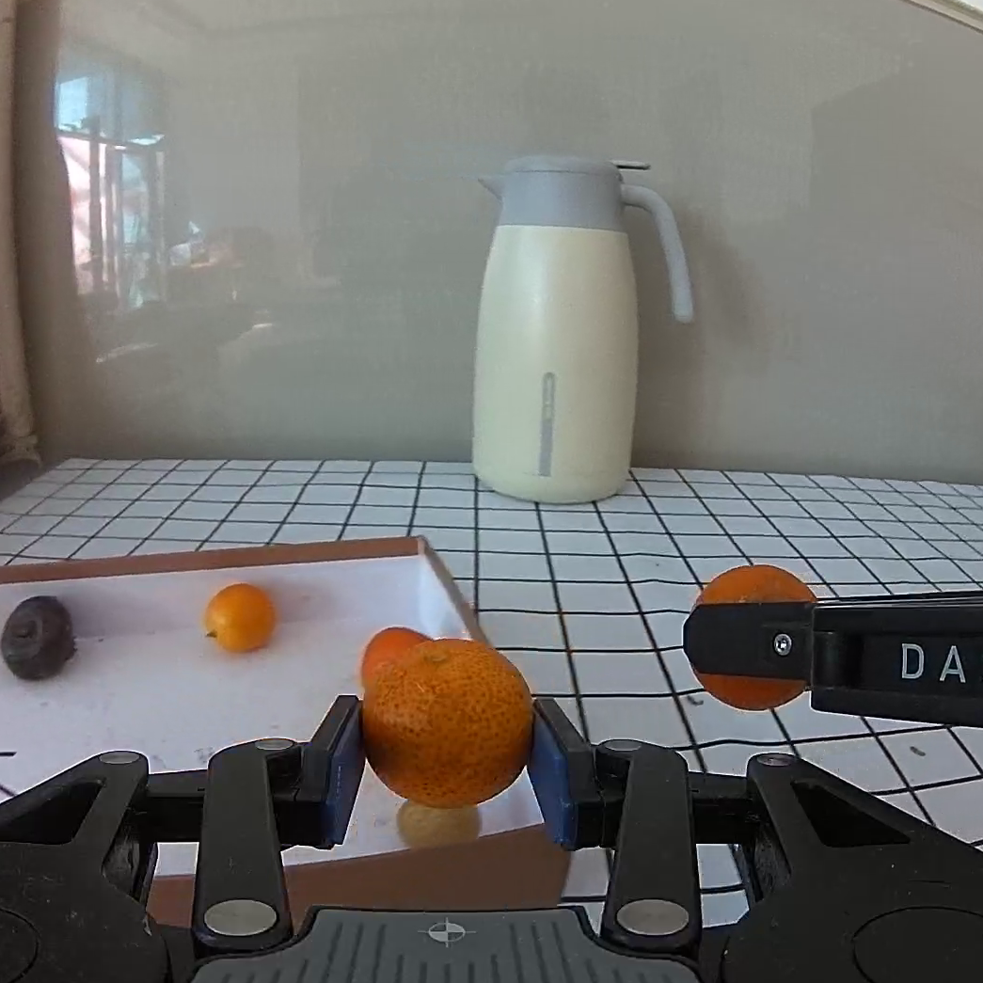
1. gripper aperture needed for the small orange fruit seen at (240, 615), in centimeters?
3.6
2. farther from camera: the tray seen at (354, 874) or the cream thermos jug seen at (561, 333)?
cream thermos jug
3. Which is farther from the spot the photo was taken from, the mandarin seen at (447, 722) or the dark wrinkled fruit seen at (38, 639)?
dark wrinkled fruit
